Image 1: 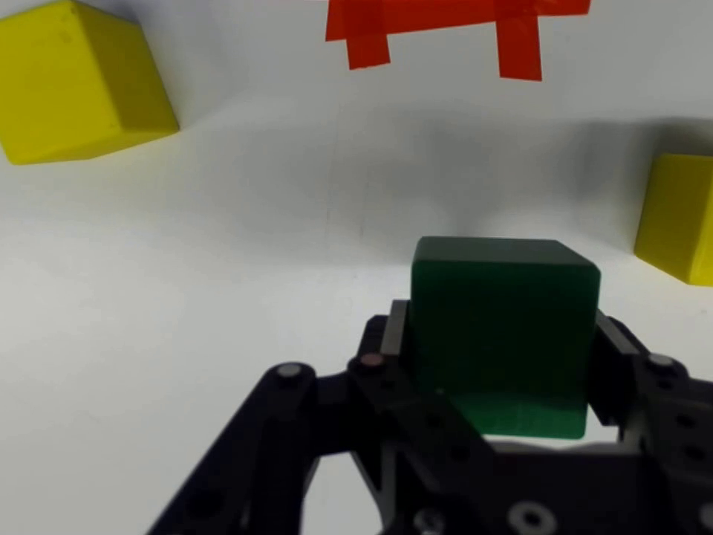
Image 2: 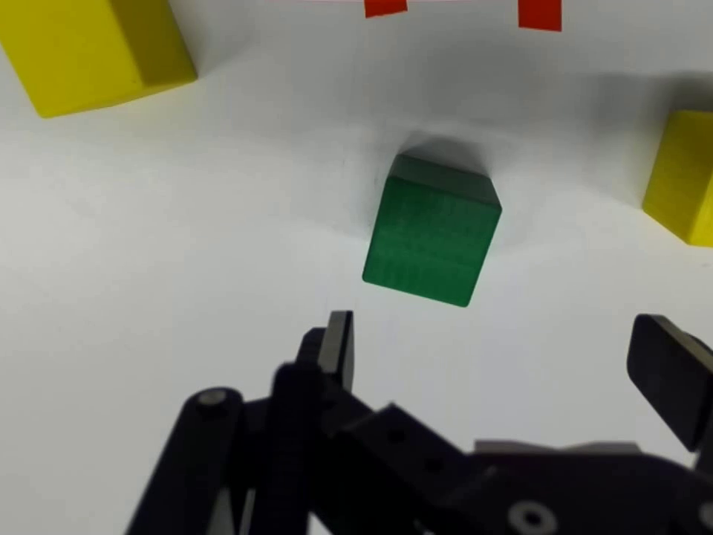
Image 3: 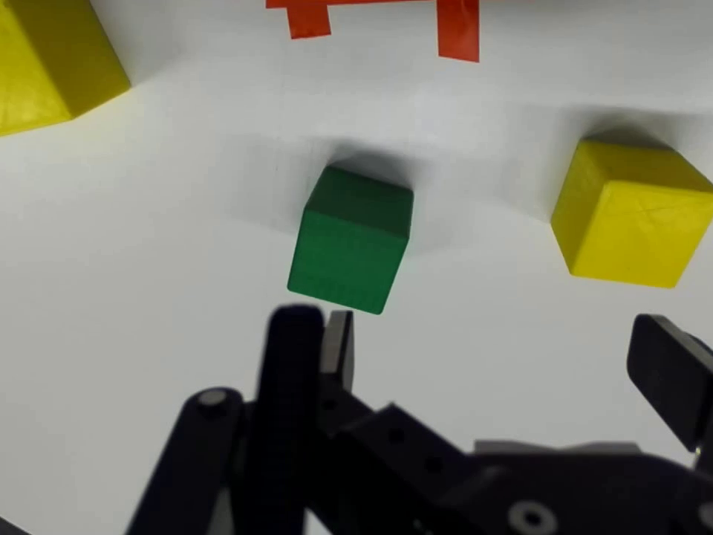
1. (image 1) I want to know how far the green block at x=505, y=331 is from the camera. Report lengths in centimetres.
14.1 cm
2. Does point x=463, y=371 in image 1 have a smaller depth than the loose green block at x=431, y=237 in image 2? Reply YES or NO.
YES
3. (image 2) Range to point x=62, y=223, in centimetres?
29.4 cm
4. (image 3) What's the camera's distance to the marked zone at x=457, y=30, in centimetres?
22.5 cm
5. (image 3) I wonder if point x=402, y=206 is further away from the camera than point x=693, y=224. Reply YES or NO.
YES
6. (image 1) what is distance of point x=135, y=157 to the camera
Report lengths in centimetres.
25.5 cm
